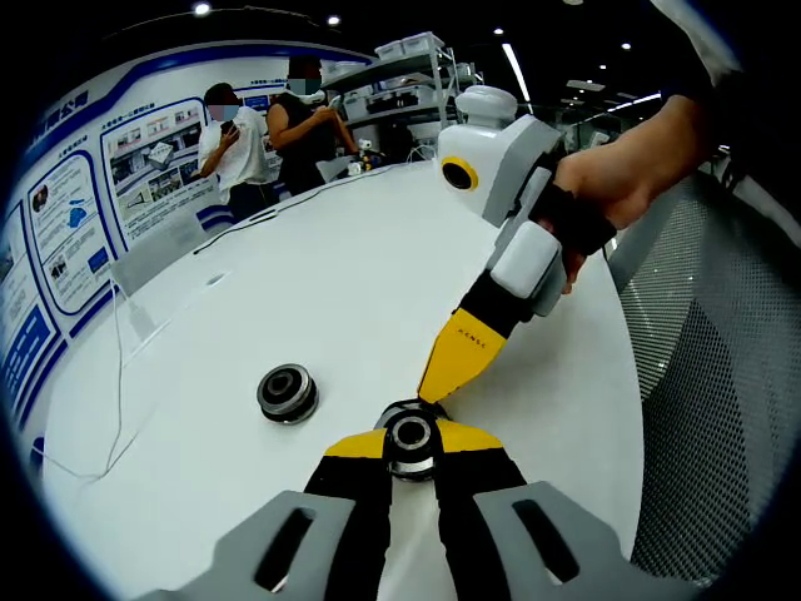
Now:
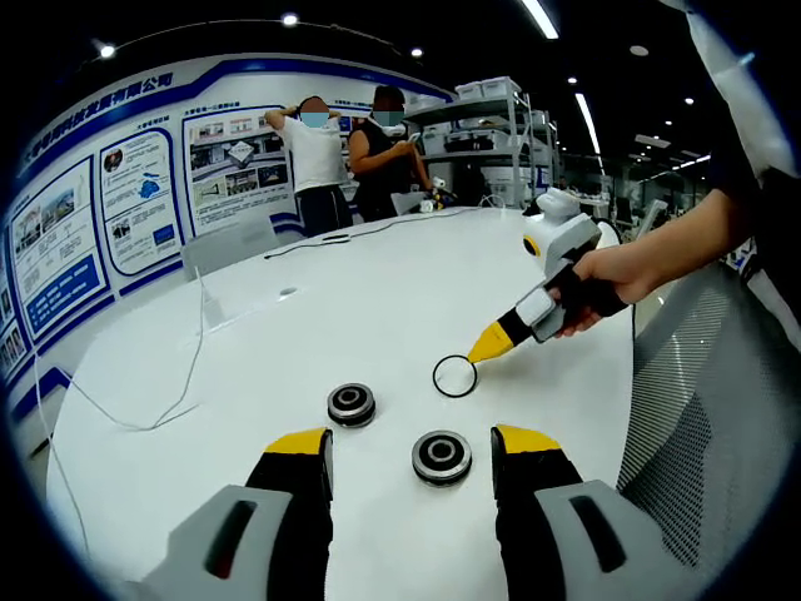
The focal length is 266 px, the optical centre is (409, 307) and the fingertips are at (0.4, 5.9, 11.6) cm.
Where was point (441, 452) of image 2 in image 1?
[411, 435]
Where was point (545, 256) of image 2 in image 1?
[492, 179]
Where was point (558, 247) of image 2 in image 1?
[522, 153]
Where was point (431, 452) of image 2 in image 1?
[397, 438]
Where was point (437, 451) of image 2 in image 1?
[405, 435]
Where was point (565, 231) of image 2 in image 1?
[520, 131]
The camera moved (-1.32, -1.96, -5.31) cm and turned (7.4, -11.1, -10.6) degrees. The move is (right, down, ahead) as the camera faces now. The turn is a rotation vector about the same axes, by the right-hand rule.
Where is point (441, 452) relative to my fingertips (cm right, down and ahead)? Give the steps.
Match in image 1: (411, 435)
Lens distortion: too large to triangulate
Estimated depth ≈ 16.3 cm
Right of the camera ≈ 2.2 cm
Down from the camera ≈ 9.9 cm
Offset = (right, down, depth) - fingertips = (2.2, 9.9, 16.3) - (0.4, 5.9, 11.6) = (1.8, 4.0, 4.7) cm
Between the fingers? no
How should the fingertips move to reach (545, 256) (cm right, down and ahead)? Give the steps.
Match in image 1: (492, 179)
Lens distortion: too large to triangulate
Estimated depth ≈ 23.4 cm
Right of the camera ≈ 13.4 cm
Down from the camera ≈ -5.1 cm
Offset = (right, down, depth) - fingertips = (13.4, -5.1, 23.4) - (0.4, 5.9, 11.6) = (13.0, -11.0, 11.8) cm
Between the fingers? no
